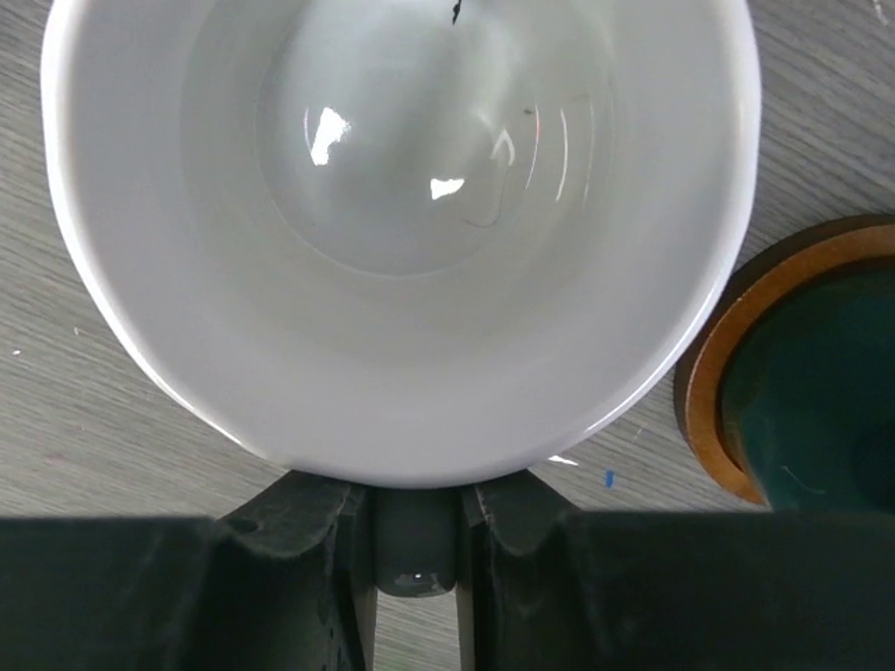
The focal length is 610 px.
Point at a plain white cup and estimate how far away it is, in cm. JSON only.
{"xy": [400, 208], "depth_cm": 15.2}
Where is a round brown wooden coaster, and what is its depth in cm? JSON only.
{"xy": [891, 241], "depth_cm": 18.0}
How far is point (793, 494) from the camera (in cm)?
15.6
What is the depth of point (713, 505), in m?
0.237
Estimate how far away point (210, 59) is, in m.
0.110
